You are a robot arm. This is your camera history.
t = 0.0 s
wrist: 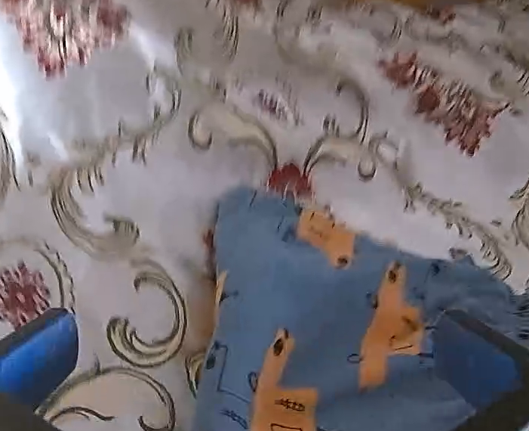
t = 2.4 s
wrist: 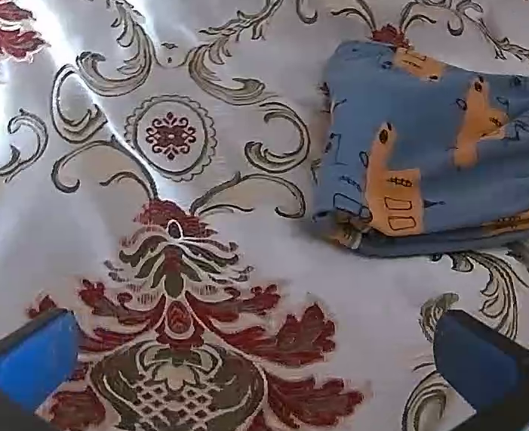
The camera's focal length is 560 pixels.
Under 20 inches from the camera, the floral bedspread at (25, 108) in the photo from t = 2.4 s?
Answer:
yep
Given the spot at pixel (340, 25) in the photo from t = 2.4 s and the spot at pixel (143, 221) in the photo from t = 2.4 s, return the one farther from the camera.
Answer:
The spot at pixel (340, 25) in the photo from t = 2.4 s, I'd say.
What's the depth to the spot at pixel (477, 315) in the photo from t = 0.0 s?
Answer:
13.1 inches or so.
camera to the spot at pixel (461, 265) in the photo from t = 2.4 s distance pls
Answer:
It's about 11.3 inches away.
